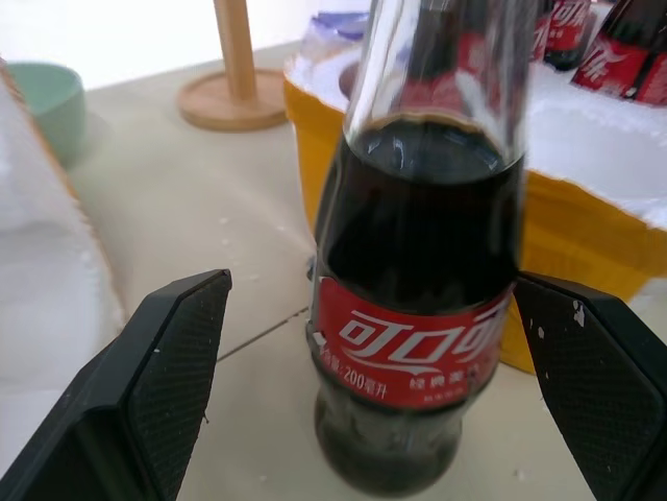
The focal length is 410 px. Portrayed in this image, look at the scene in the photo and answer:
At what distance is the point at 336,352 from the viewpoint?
10.6 cm

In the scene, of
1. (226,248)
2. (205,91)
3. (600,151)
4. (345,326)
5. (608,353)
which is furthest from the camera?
(205,91)

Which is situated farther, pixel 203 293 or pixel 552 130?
pixel 552 130

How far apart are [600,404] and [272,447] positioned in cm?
13.0

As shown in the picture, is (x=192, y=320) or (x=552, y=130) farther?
(x=552, y=130)

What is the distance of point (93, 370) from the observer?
6.2 cm

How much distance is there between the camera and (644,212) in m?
0.114

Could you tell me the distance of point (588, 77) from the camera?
0.197 m

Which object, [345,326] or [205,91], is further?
[205,91]

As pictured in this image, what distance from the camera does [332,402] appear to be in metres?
0.125

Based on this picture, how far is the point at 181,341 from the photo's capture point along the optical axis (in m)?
0.073

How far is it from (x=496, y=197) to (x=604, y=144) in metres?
0.112

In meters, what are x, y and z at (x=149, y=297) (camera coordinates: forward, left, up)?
(0.077, 0.034, -0.008)

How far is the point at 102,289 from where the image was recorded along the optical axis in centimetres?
19.1

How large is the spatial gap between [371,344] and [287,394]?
0.322 ft

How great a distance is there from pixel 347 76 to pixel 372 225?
11.8 cm

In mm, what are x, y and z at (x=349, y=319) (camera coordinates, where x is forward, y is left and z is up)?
(98, -4, -16)

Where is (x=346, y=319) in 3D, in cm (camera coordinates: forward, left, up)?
(9.9, -0.3, -1.6)

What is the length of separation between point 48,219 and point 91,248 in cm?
2.7

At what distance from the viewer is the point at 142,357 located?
62 millimetres

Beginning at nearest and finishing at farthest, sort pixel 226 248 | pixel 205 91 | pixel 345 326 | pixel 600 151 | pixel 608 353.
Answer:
pixel 608 353
pixel 345 326
pixel 600 151
pixel 226 248
pixel 205 91

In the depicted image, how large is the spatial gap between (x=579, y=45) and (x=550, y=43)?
0.048ft

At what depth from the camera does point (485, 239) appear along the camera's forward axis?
8.6 cm
